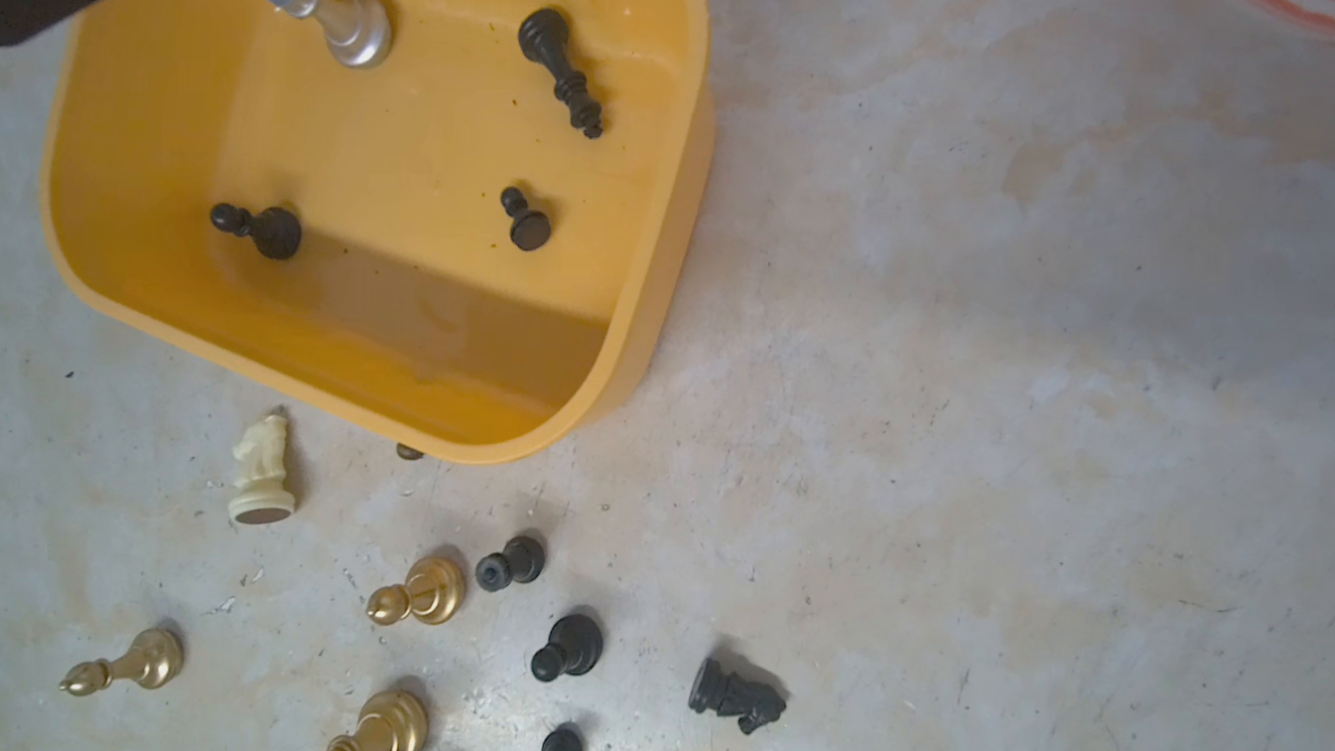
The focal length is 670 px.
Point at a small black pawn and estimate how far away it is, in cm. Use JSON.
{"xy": [571, 654], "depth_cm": 24.2}
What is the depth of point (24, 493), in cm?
34.1
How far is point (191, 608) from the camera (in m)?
0.310
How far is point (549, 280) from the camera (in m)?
0.262
